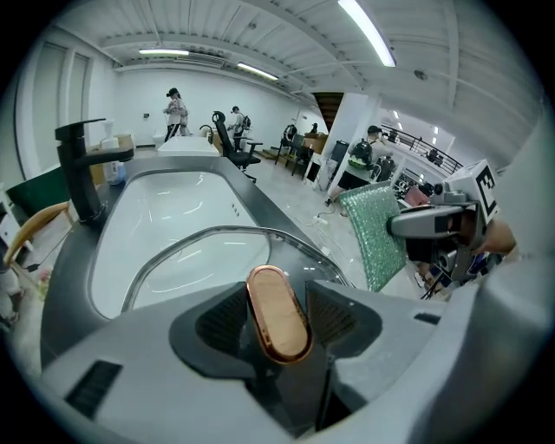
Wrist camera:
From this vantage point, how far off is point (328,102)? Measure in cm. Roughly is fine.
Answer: 310 cm
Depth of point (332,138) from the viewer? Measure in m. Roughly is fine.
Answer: 3.13 m
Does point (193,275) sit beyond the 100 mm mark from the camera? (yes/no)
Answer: yes
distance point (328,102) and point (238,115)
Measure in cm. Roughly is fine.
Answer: 288 cm
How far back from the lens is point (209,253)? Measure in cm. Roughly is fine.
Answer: 18 cm
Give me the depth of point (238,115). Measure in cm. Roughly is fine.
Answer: 352 cm
